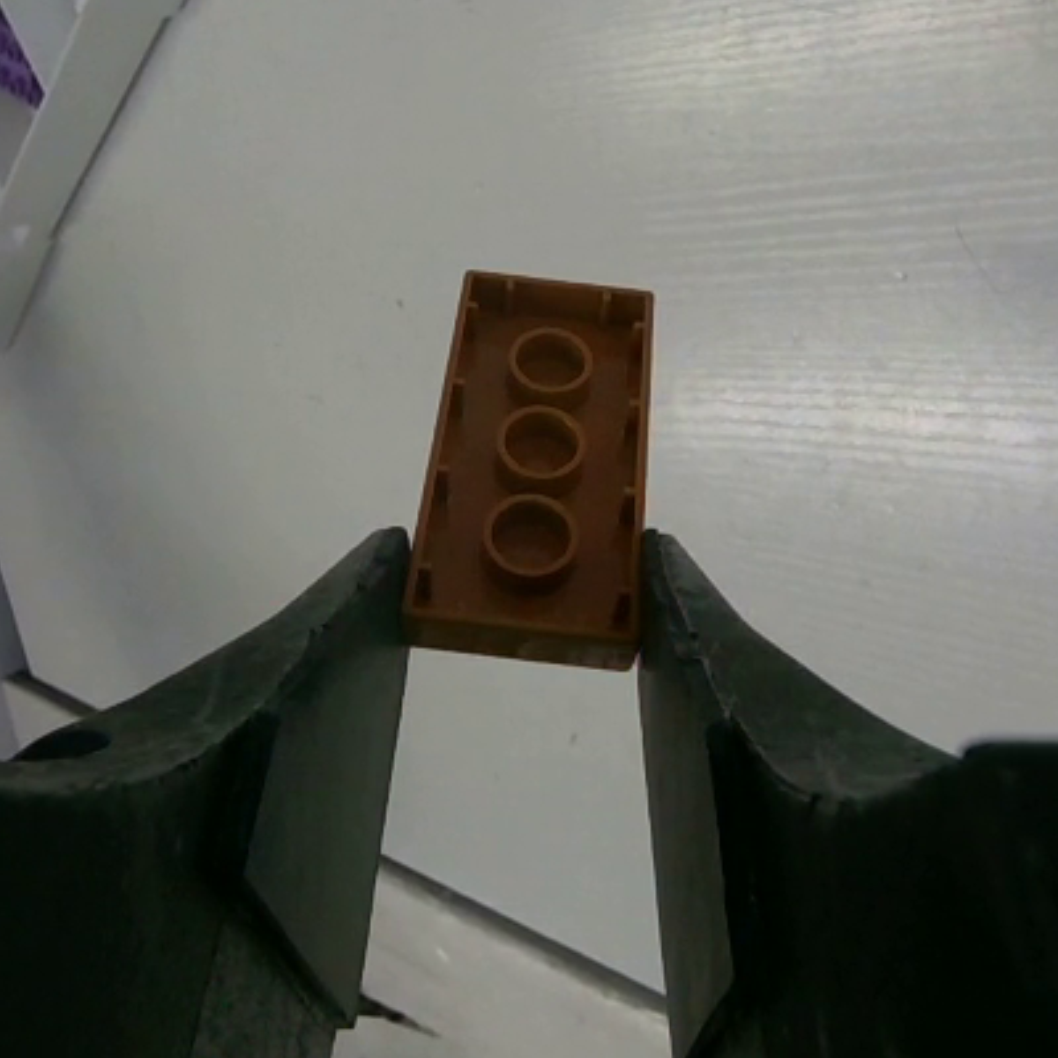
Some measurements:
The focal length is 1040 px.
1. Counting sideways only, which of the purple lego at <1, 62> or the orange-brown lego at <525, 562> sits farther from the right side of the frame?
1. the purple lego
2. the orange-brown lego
1. the purple lego
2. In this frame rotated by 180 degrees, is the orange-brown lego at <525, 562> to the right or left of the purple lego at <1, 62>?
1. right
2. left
2. left
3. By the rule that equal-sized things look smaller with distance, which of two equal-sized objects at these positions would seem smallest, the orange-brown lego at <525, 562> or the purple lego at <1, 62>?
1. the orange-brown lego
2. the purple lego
2. the purple lego
